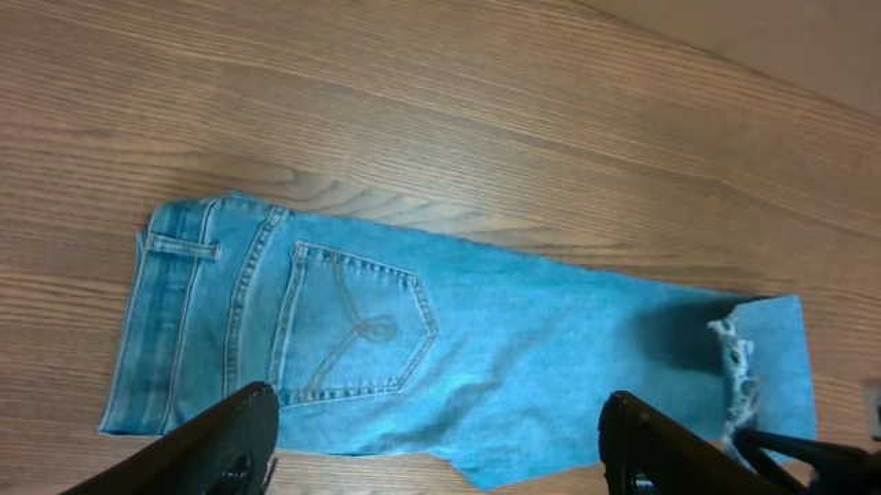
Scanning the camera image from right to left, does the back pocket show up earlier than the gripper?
no

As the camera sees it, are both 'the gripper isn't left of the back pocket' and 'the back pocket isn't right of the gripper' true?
yes

